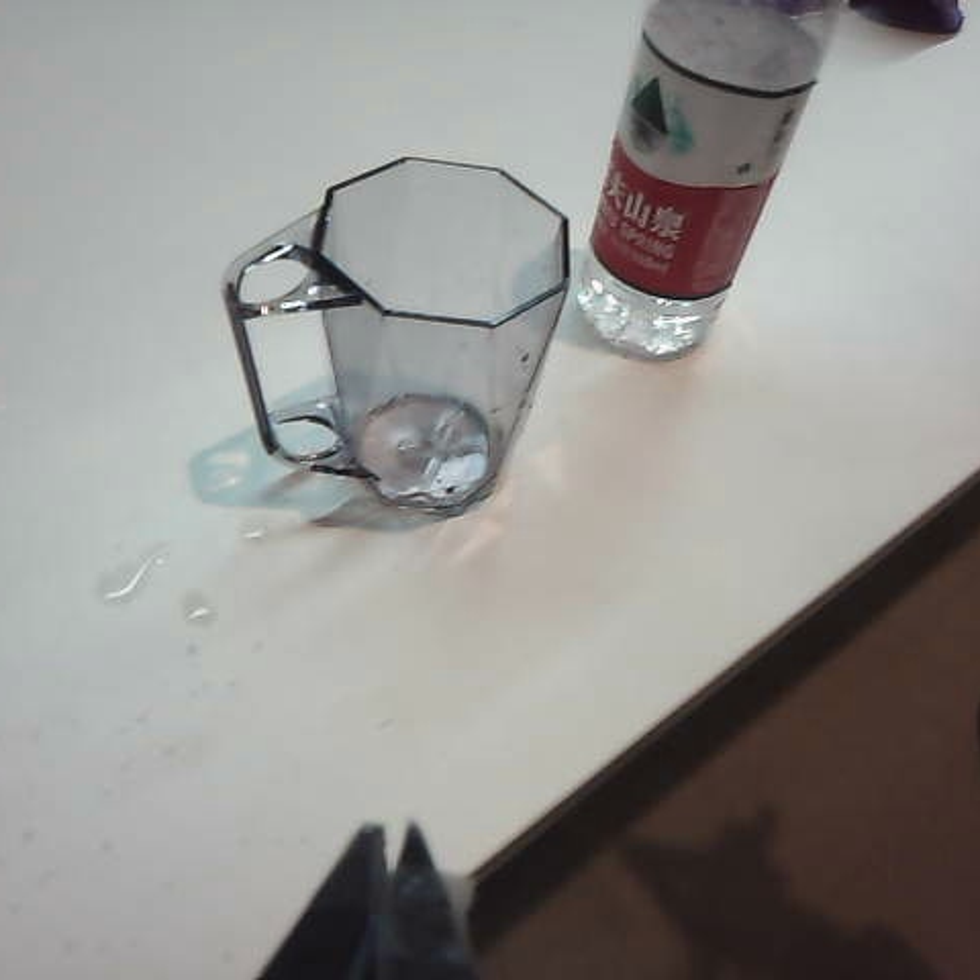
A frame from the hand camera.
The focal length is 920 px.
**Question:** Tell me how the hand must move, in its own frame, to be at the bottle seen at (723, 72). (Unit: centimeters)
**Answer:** 8.5 centimeters right / 5.2 centimeters up / 26.7 centimeters forward.

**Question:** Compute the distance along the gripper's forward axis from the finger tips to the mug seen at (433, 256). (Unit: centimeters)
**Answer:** 26.0 centimeters.

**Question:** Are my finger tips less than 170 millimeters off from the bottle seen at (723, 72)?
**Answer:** No.

